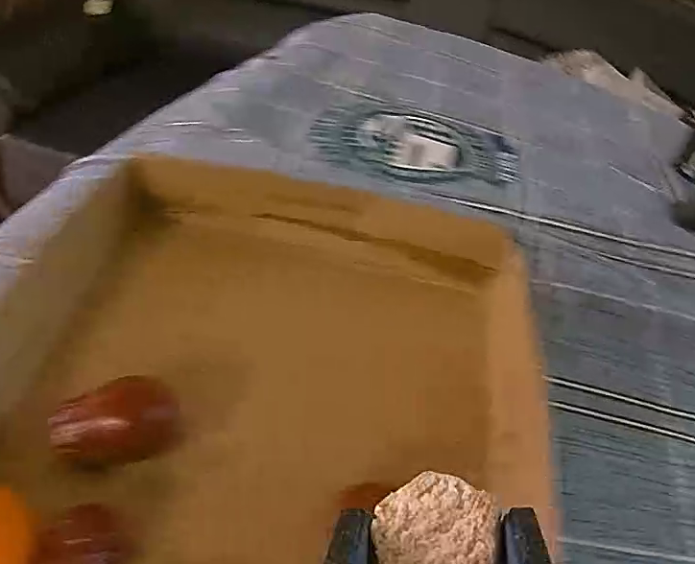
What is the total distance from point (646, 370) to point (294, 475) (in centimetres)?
19.6

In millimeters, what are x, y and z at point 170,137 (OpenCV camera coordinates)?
(-115, -95, 364)

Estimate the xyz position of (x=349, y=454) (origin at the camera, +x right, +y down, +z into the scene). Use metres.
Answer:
(0.000, 0.063, 0.212)

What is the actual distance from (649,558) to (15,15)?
1.619 meters

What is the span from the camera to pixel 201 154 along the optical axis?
351 mm

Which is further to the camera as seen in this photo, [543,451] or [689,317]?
[689,317]

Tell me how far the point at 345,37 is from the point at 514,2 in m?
0.812

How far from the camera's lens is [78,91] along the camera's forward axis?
120.5 cm

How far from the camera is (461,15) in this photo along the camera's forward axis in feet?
4.029

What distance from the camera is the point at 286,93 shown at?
449mm

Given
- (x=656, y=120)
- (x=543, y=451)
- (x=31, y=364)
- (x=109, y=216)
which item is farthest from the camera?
(x=656, y=120)

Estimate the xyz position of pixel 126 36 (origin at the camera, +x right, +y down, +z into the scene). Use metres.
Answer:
(-0.574, -0.633, 1.343)

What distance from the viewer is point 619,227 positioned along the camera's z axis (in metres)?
0.382

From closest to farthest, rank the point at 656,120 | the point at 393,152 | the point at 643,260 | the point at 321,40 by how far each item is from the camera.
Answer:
the point at 643,260 → the point at 393,152 → the point at 321,40 → the point at 656,120

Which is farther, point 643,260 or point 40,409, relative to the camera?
point 643,260

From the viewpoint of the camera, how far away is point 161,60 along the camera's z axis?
1376 mm

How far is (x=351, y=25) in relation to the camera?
607mm

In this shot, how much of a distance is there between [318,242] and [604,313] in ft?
0.526

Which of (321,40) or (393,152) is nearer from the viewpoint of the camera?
(393,152)

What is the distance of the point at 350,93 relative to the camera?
478 millimetres

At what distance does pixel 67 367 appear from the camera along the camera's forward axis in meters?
0.221

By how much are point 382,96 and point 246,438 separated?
0.356 m

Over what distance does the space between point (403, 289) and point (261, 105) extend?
0.212 metres
